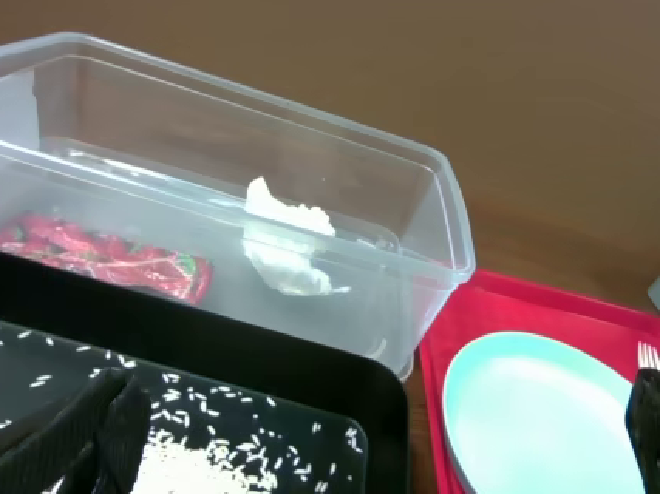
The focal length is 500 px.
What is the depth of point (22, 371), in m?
0.252
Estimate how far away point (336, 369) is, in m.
0.283
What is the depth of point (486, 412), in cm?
33.1
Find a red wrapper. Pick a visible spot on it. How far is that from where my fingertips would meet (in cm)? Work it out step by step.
Where the fingertips would meet: pixel (384, 395), depth ≈ 9.5 cm
Red wrapper: pixel (132, 264), depth ≈ 32.0 cm
Ahead = object depth - fingertip depth = 32.0 - 9.5 = 22.5 cm
Right of the fingertips ≈ -16.4 cm
Down from the fingertips ≈ -0.3 cm
Distance = √(ahead² + right² + down²) = √(22.5² + (-16.4)² + (-0.3)²) = 27.8 cm
